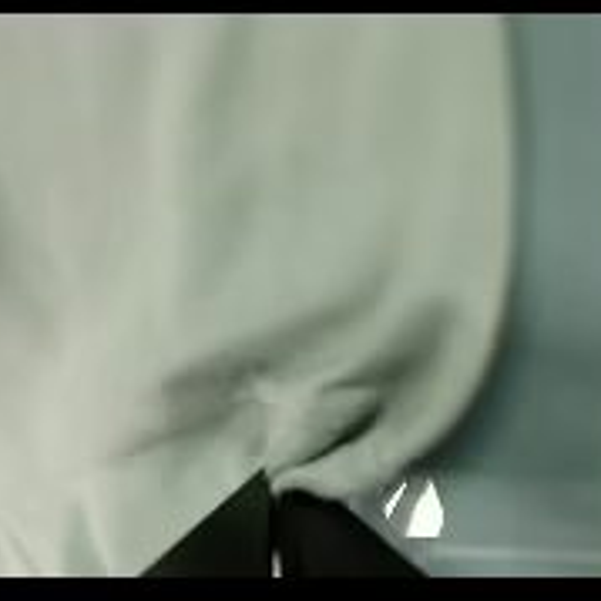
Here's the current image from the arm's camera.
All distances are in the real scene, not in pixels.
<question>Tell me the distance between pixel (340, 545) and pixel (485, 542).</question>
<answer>roughly 1.4 inches</answer>
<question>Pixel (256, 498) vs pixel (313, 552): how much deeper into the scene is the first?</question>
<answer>roughly 1.0 inches</answer>
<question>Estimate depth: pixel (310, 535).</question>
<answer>roughly 5.9 inches</answer>
